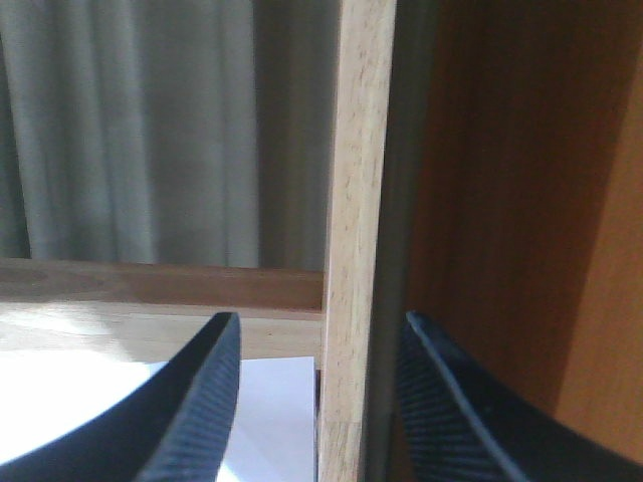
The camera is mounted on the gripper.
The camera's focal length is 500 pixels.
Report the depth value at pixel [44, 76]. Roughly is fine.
52 centimeters
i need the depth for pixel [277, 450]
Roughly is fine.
27 centimeters
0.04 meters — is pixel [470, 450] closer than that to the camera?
no
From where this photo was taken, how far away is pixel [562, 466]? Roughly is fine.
6 centimeters
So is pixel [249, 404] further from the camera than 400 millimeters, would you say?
no
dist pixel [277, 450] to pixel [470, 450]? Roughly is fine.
22 centimeters
